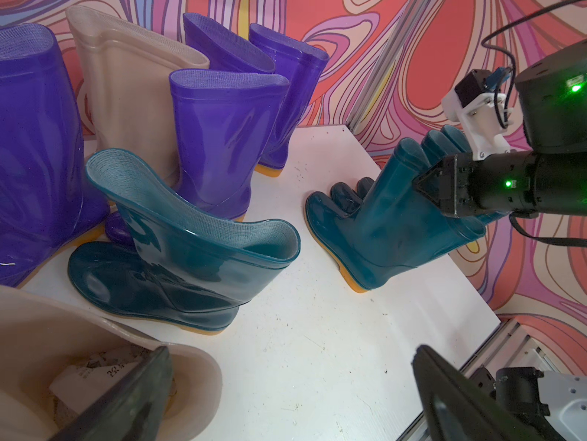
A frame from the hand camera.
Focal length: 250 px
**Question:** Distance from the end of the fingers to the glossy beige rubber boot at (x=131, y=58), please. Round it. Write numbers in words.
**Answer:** thirty-eight centimetres

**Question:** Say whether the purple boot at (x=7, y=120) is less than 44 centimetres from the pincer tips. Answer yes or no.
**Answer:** yes

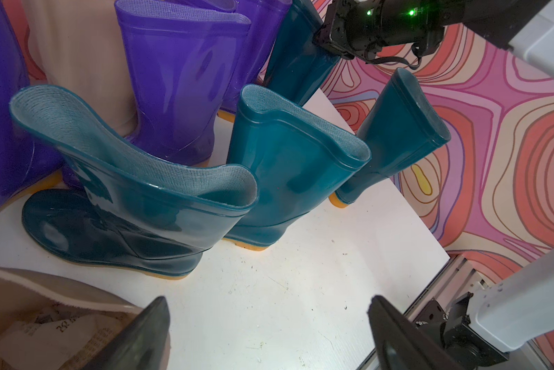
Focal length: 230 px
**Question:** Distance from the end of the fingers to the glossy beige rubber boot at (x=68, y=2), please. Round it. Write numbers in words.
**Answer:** thirty-eight centimetres

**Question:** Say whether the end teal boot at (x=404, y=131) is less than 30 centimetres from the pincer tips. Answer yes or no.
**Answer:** no

